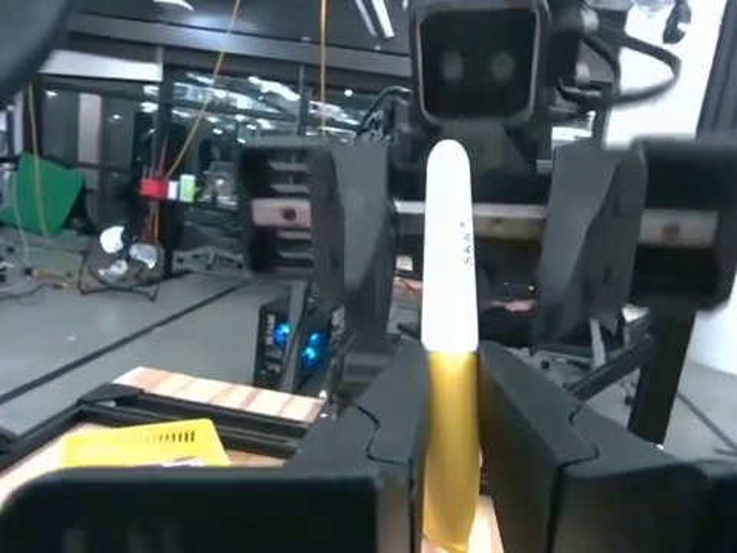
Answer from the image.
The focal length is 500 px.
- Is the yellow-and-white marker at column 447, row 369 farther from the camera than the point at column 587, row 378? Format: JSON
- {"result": false}
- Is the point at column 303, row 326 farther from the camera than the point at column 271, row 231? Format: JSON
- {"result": true}
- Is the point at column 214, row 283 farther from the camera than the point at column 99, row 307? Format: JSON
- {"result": true}
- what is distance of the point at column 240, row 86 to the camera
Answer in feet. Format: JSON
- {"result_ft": 15.1}
